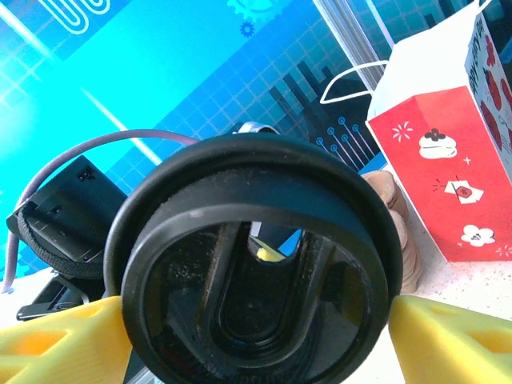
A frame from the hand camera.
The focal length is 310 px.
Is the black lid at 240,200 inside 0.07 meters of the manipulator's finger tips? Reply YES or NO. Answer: YES
